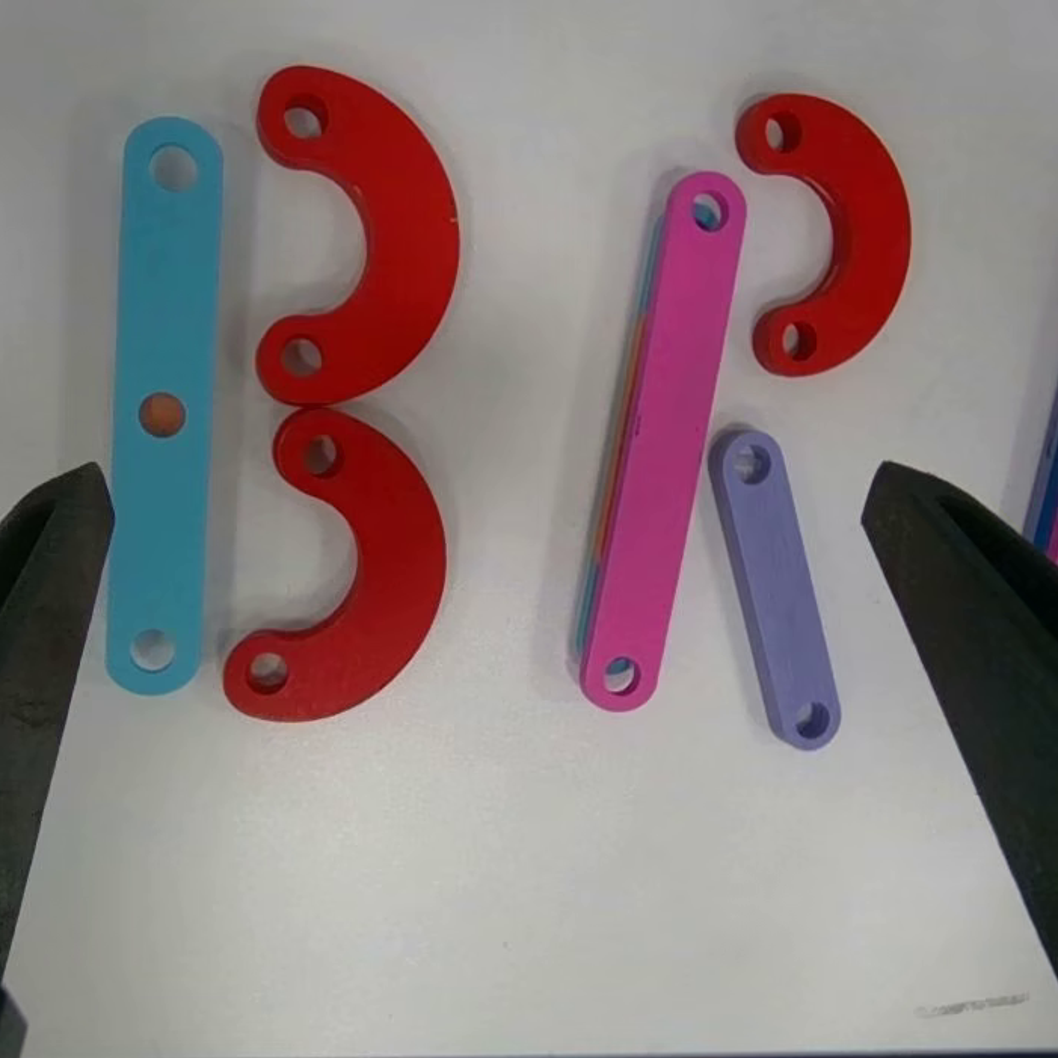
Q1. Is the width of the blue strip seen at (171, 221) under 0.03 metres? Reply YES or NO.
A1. YES

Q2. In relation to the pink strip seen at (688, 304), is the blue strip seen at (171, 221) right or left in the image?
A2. left

